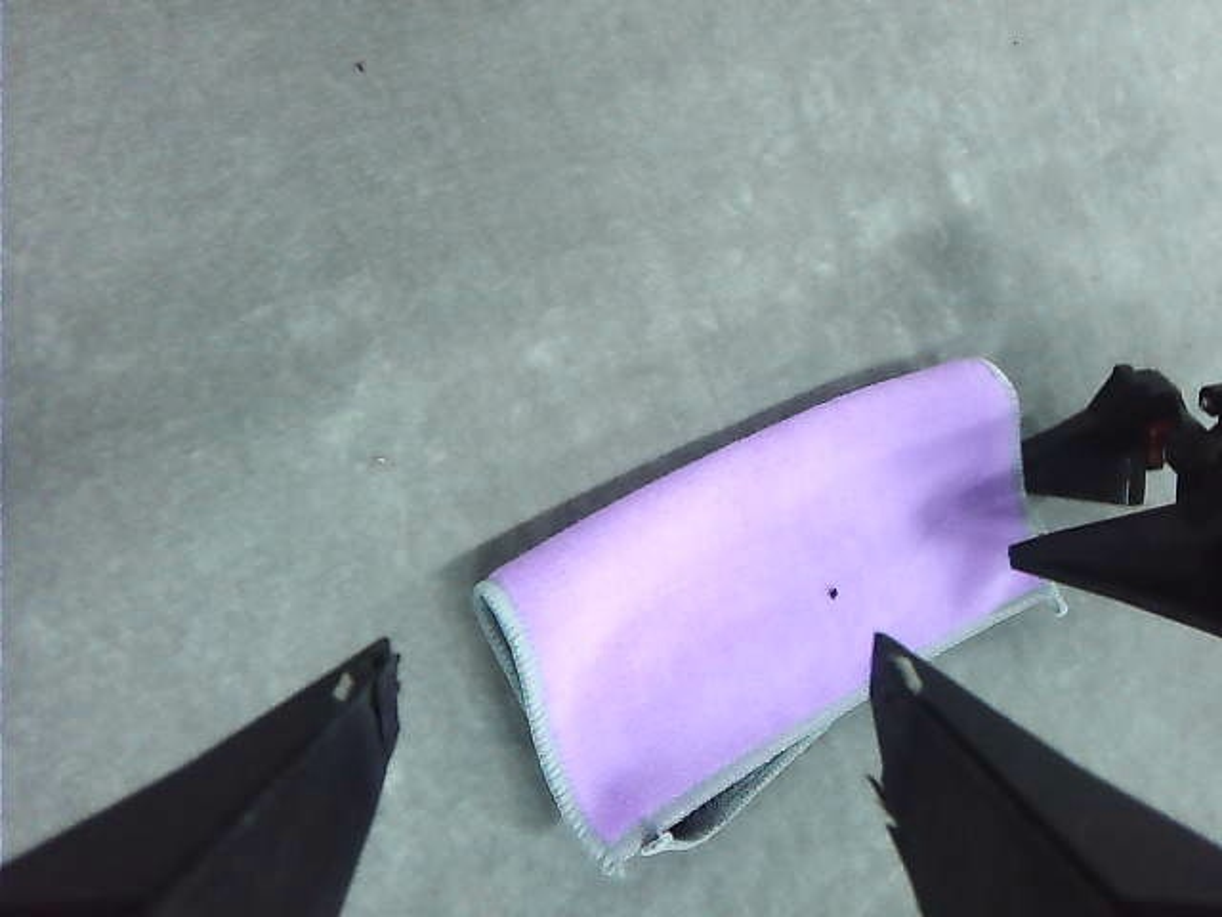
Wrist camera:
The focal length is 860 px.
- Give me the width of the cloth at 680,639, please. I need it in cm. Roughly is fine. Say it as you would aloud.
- eleven centimetres
